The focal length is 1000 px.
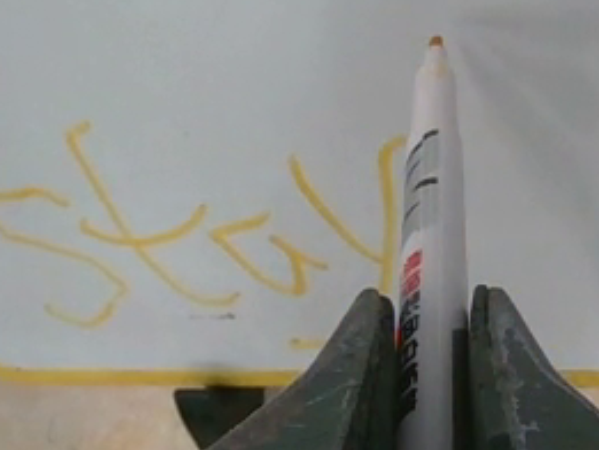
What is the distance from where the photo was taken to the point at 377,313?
12.9 cm

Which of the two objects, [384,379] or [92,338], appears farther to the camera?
[92,338]

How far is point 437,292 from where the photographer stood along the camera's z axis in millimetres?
141

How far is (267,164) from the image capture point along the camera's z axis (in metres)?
0.260

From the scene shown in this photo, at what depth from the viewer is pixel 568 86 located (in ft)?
0.738

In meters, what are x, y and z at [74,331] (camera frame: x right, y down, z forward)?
(-0.068, 0.033, 0.325)

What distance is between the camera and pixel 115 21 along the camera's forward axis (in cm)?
24.3

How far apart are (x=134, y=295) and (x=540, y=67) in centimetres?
14.4

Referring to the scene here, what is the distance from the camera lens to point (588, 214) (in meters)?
0.248

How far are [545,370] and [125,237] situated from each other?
20.0 centimetres

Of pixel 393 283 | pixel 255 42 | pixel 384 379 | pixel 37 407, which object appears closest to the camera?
pixel 384 379

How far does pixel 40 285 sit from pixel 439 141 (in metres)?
0.177

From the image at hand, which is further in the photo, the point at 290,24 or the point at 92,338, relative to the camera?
the point at 92,338

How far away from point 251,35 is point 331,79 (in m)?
0.021

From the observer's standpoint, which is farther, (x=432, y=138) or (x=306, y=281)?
(x=306, y=281)

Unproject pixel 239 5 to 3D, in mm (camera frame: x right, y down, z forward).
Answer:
(-13, -50, 231)

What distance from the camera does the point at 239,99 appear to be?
0.817 feet

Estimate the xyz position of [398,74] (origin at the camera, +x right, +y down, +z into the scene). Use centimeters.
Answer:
(2.4, -3.6, 23.3)

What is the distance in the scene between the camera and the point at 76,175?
280 mm

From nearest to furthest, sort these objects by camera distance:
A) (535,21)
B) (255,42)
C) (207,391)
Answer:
(535,21), (255,42), (207,391)

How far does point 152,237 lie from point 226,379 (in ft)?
0.193

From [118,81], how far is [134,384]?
0.119 m

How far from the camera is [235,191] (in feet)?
0.883
